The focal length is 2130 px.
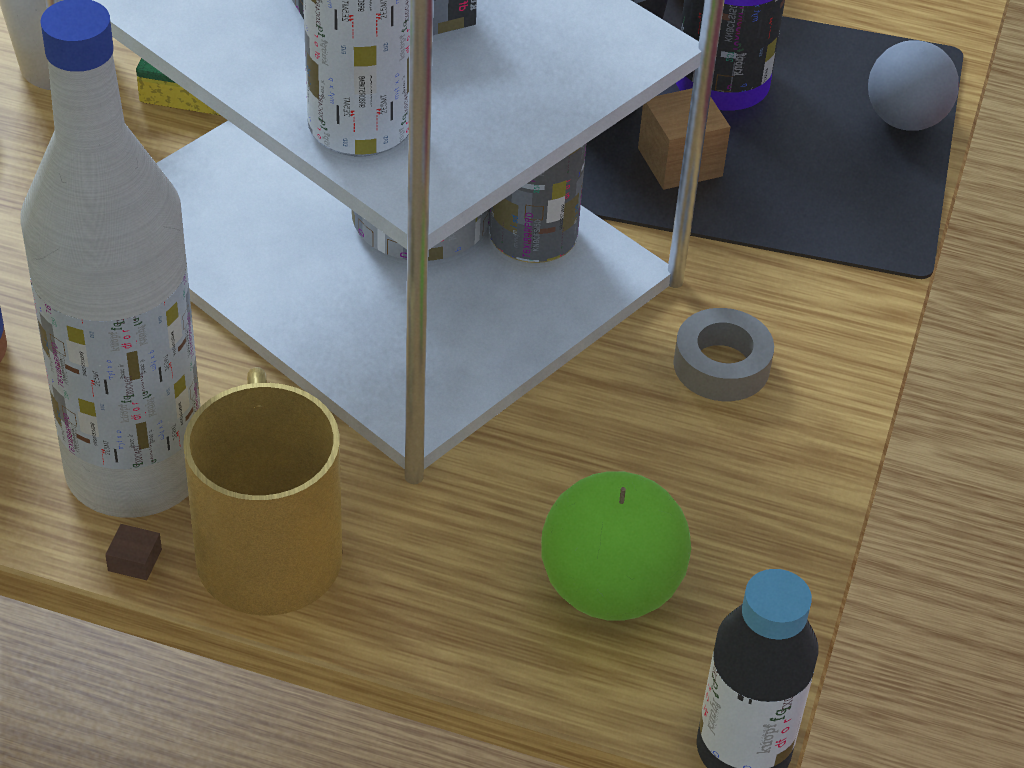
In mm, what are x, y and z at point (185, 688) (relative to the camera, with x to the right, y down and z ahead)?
(-315, 294, 2057)

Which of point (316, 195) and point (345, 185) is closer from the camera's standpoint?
point (345, 185)

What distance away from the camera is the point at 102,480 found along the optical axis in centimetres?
110.9

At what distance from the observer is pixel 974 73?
1.412 metres

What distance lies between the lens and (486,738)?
42.23 inches

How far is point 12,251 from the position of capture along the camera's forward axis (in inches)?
49.62

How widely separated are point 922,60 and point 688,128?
0.226 meters

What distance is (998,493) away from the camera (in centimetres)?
226.9

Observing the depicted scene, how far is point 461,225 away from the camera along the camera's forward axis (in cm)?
104.9

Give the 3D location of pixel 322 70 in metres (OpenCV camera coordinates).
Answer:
(-0.091, -0.151, 1.028)

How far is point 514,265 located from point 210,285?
0.584 ft

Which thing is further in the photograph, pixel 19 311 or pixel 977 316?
pixel 977 316

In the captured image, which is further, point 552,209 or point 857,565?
point 857,565

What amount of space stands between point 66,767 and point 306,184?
2.936ft

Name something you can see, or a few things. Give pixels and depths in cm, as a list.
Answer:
- bottle [108, 283]: 100.1 cm
- block [671, 136]: 129.0 cm

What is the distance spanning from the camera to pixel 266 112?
1.086 metres

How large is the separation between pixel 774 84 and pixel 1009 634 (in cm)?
93.6

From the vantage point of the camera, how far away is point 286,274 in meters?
1.243
